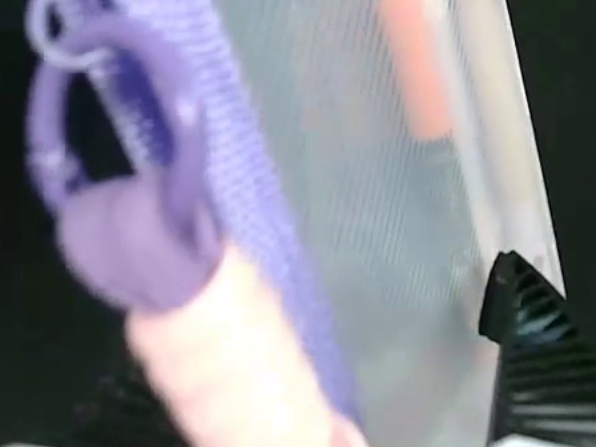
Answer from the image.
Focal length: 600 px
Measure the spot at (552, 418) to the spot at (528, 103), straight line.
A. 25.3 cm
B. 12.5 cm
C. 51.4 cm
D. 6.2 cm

B

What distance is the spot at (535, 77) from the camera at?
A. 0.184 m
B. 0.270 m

A

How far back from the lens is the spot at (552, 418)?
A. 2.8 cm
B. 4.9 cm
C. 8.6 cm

C

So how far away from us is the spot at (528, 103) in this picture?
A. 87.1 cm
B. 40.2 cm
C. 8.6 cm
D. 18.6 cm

D

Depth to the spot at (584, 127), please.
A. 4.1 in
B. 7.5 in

B

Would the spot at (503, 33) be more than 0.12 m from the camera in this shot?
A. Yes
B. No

A

